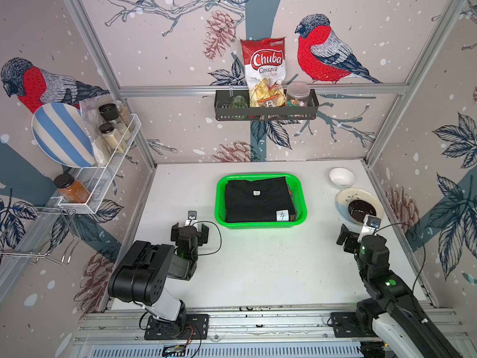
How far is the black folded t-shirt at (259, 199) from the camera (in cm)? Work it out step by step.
Real size ≈ 31.0 cm
Edges: (224, 199), (294, 199)
Size in the image = 294 − 224 = 70 px
Focal length ≈ 230 px
Depth = focal length × real size ÷ size in the image = 230 × 31.0 ÷ 70 = 101.9 cm
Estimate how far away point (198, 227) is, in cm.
85.7
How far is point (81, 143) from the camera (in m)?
0.72
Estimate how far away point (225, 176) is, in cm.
104.1
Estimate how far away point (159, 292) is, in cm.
48.6
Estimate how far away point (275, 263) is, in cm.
88.7
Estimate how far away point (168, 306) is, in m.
0.59
